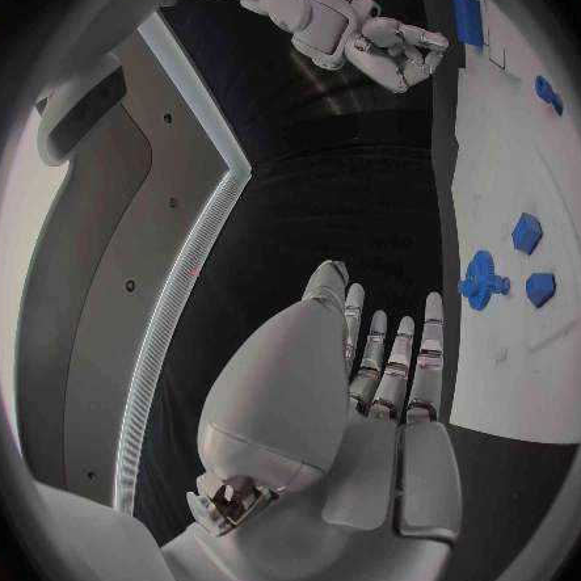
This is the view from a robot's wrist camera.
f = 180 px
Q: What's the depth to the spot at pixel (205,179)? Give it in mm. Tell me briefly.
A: The spot at pixel (205,179) sits 1216 mm from the camera.
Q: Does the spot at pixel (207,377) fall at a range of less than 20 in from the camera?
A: No.
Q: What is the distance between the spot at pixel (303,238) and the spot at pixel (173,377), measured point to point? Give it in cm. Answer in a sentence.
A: The real-world distance between the spot at pixel (303,238) and the spot at pixel (173,377) is approximately 103.4 cm.
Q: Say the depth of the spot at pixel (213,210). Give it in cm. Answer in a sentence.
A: The spot at pixel (213,210) has a depth from the camera of 127.8 cm.
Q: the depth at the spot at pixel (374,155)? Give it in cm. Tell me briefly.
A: The spot at pixel (374,155) sits 84.0 cm from the camera.
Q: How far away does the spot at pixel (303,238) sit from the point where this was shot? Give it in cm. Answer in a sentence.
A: In camera coordinates, the spot at pixel (303,238) has a depth of 85.7 cm.
